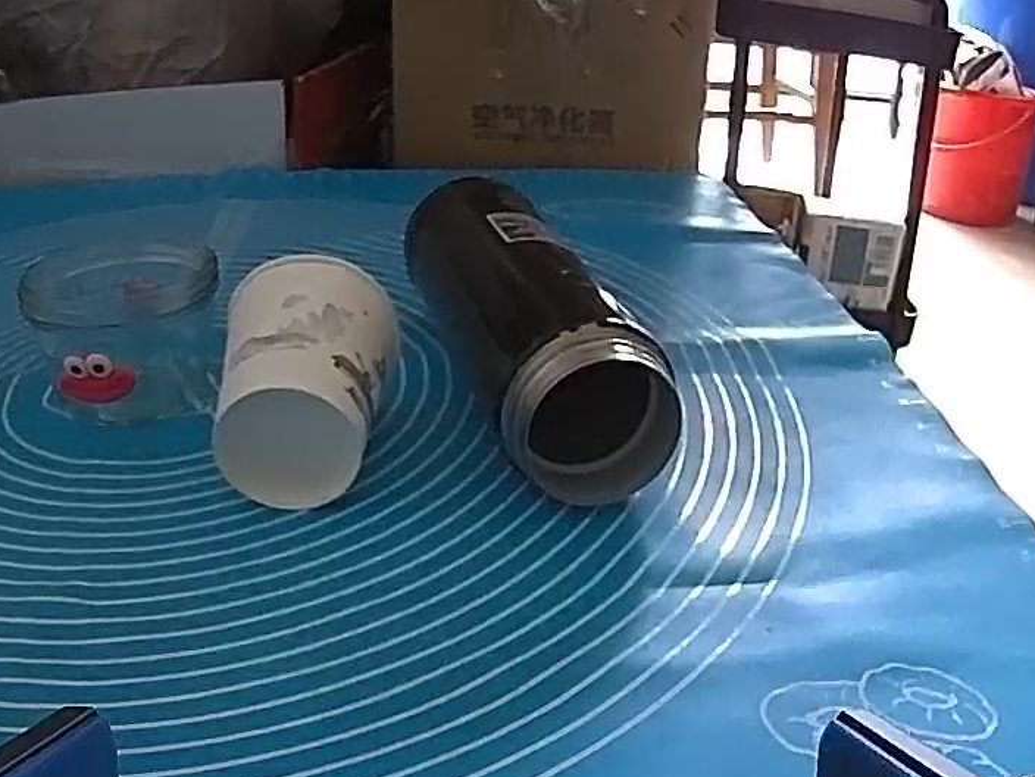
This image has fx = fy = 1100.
Query: Tell me how wide the white paper cup is. Answer in cm.
Result: 5.7
Query: How far into the scene is the white paper cup, counting from the camera? Answer in cm.
Result: 34.6
